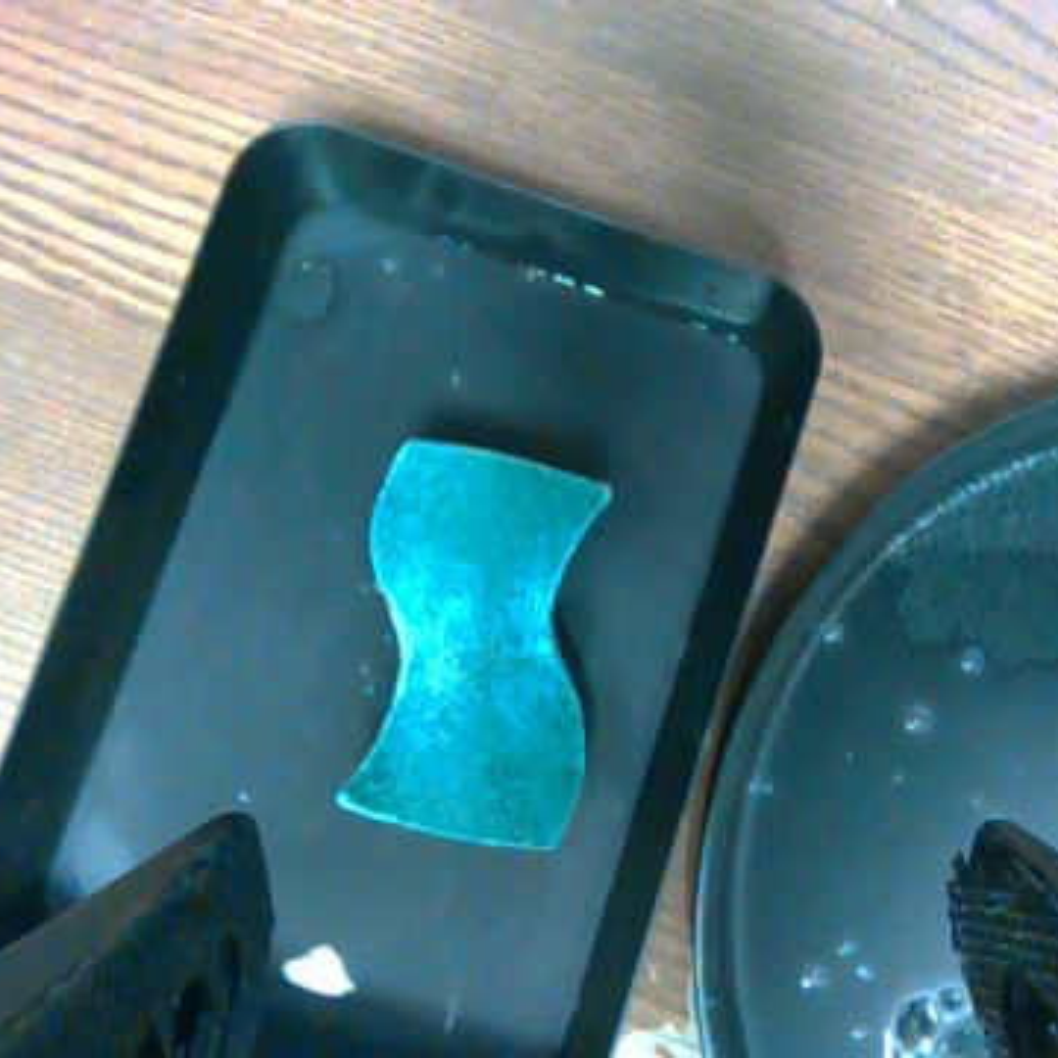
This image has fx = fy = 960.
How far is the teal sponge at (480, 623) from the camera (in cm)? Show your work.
True span: about 11.4 cm
Edges: (454, 839), (502, 454)
Apparent span = sqrt((502 - 454)^2 + (839 - 454)^2) = 388 px
Depth = focal length * true span / apparent span = 960 * 11.4 / 388 = 28.2 cm
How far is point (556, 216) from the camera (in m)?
0.30
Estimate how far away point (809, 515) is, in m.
0.33
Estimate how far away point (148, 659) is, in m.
0.30
